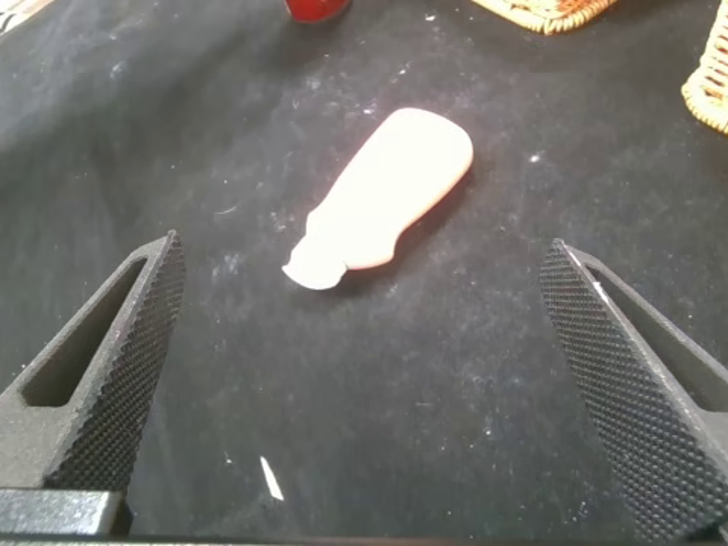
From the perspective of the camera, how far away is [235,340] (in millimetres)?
268

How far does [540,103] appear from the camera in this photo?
29.2 cm

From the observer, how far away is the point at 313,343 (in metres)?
0.253

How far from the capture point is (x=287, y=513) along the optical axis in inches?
8.42

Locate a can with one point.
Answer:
[317,8]

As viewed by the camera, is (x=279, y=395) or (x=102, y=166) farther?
(x=102, y=166)

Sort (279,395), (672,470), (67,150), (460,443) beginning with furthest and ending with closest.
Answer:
(67,150) > (279,395) > (460,443) > (672,470)

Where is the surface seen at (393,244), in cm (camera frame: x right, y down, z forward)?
(1.5, -1.4, 25.5)

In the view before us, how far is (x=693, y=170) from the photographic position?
0.802 feet

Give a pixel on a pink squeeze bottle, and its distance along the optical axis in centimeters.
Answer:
(390,190), 26.2 centimeters

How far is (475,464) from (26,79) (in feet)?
1.973

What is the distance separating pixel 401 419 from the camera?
0.728ft

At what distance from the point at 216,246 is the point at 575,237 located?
0.673 ft

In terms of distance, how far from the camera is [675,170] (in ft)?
0.811

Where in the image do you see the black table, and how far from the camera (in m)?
[149,167], 0.370 m

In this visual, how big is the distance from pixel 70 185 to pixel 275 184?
0.198 m

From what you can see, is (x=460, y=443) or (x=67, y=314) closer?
(x=460, y=443)

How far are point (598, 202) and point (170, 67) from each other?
37.6 cm

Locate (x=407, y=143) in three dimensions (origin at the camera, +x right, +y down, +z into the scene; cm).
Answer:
(2.3, -7.1, 27.3)

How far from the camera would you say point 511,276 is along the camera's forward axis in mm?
242
